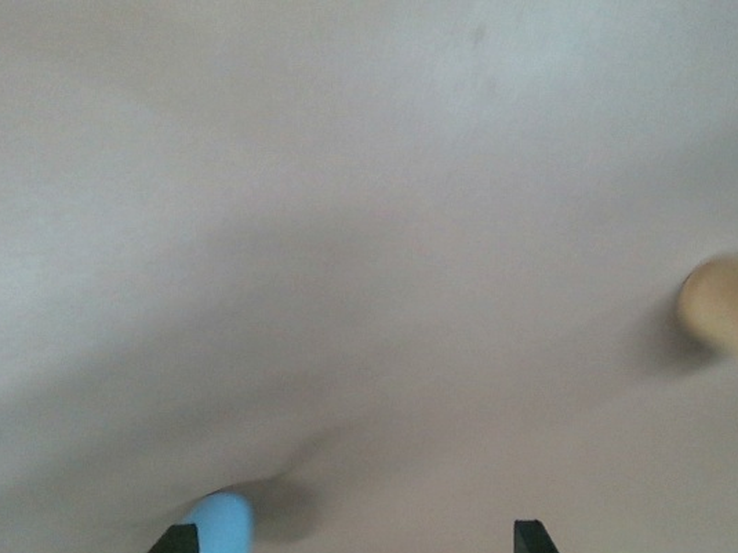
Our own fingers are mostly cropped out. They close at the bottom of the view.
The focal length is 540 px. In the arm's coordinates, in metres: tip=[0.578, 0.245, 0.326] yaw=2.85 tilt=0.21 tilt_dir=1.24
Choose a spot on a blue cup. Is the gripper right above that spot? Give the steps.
Blue cup: at (222, 516)
Spot straight below the gripper: (379, 281)
Error right in the picture ≈ -0.151 m
Error up in the picture ≈ -0.212 m
Picture right, in the arm's axes = (cos(yaw), sin(yaw)) = (cos(2.85), sin(2.85)) = (-0.958, 0.287)
Picture up, in the arm's axes = (-sin(yaw), cos(yaw)) = (-0.287, -0.958)
Move = error right × picture right + error up × picture up = -0.151 × (-0.958, 0.287) + (-0.212) × (-0.287, -0.958) = (0.206, 0.160) m
New position = tip + move = (0.578, 0.245) + (0.206, 0.160) = (0.784, 0.405) m
Distance to move = √(0.206² + 0.160²) = 0.261 m
Lined up (within 0.02 m)? 0.261 ≥ 0.02, so no
